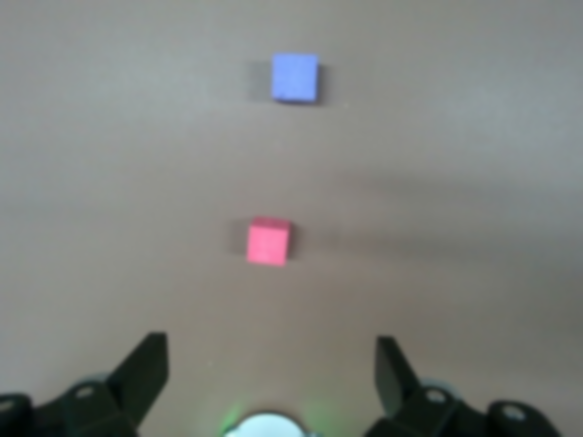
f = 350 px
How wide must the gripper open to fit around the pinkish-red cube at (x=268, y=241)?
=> 6.2 centimetres.
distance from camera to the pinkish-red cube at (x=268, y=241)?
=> 55.1 centimetres.
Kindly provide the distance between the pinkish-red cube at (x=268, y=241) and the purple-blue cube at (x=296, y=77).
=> 24.4 centimetres.
